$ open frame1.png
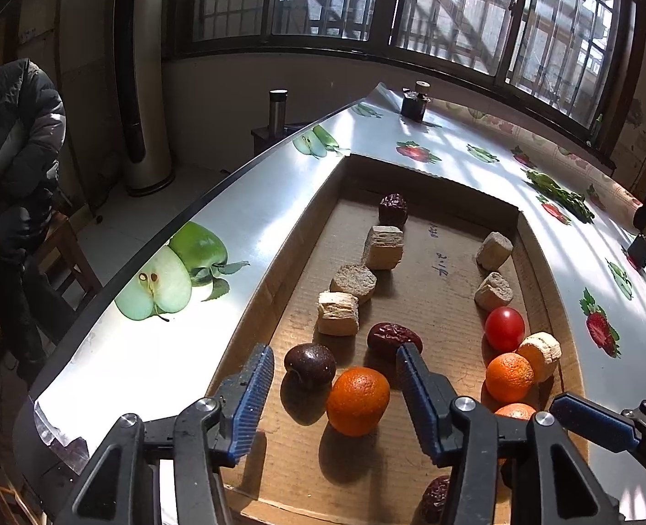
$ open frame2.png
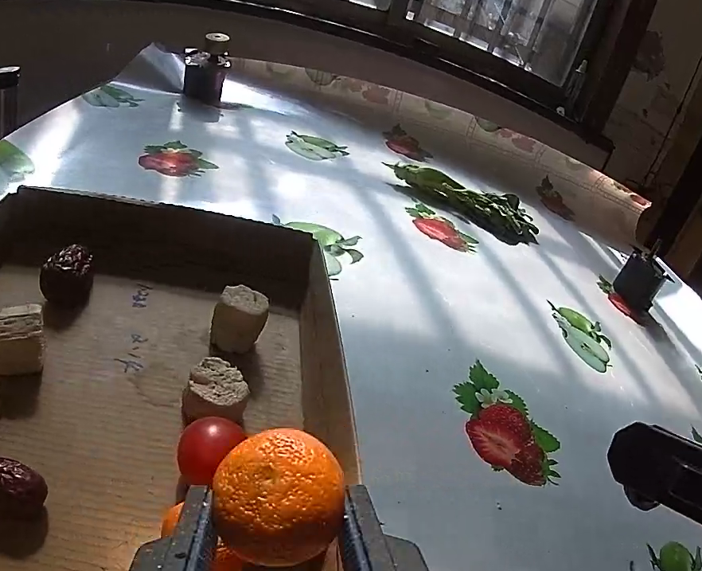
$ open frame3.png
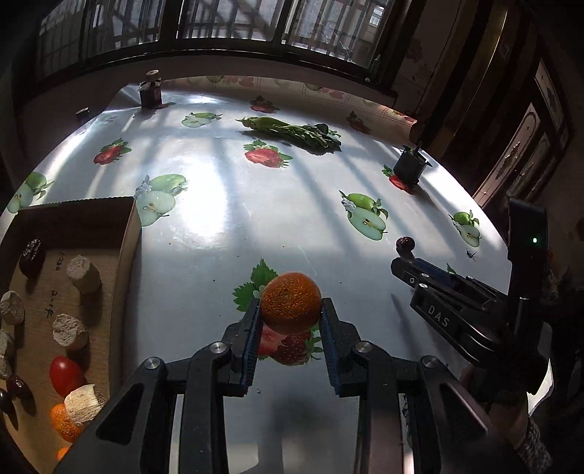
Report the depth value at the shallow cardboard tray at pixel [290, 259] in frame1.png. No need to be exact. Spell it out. eighteen centimetres
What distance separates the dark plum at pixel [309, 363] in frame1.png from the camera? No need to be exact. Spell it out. thirteen centimetres
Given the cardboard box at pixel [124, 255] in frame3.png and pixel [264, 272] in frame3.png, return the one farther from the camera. pixel [264, 272] in frame3.png
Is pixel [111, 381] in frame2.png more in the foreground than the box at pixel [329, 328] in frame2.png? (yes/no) yes
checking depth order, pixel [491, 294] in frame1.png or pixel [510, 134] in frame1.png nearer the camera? pixel [491, 294] in frame1.png
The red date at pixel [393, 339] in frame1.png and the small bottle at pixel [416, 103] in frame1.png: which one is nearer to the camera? the red date
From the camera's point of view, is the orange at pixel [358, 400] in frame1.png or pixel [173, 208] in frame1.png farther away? pixel [173, 208] in frame1.png
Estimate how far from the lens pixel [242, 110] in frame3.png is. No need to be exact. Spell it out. forty-four centimetres
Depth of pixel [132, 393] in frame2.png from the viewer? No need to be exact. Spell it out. twenty centimetres
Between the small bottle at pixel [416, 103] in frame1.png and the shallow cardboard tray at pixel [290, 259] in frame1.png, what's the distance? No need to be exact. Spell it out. fifty-six centimetres
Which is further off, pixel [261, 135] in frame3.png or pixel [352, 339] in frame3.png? pixel [261, 135] in frame3.png
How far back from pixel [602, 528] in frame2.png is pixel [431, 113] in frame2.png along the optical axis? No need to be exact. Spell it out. forty-eight centimetres
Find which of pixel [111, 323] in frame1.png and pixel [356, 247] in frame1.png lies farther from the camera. pixel [356, 247] in frame1.png
